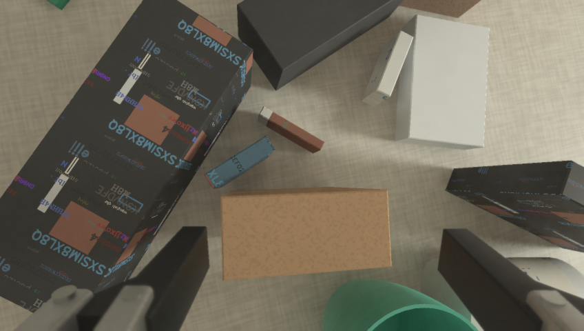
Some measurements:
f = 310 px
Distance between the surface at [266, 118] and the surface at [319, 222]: 4 in
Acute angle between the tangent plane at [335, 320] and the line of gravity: 7 deg
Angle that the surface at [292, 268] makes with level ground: 0 deg
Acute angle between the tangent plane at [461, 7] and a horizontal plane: 90 deg
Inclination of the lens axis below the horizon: 81 deg
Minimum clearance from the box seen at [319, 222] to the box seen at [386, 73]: 3 in
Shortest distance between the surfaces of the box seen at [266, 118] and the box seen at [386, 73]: 2 in
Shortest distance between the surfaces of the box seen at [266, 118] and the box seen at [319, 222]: 1 in
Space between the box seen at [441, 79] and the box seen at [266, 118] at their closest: 3 in
